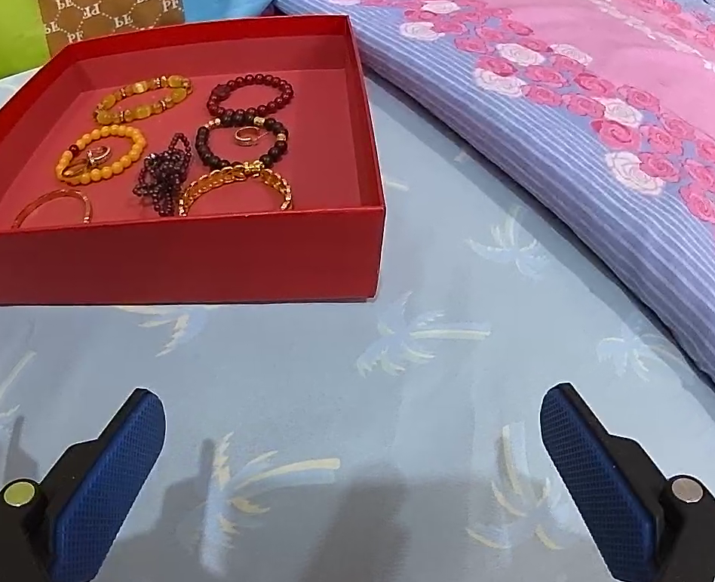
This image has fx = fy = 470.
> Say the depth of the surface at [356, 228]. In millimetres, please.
Approx. 166 mm
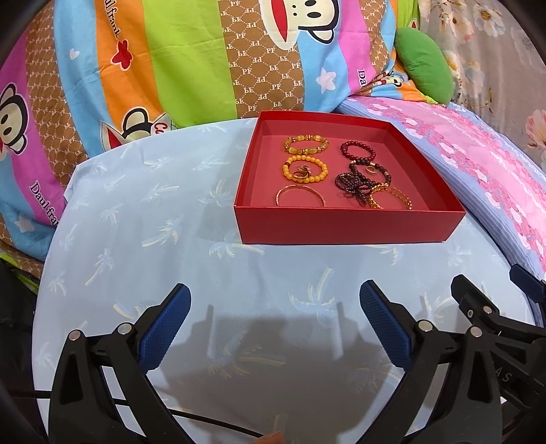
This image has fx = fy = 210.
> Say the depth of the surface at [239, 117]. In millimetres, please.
Approx. 375 mm
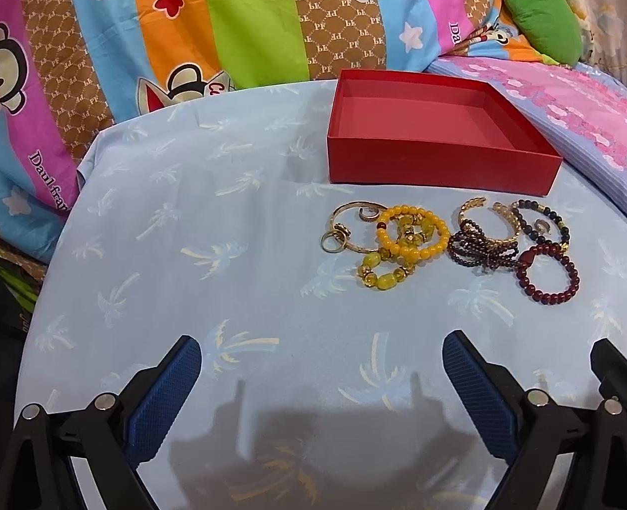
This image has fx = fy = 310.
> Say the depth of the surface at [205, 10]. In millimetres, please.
Approx. 342 mm
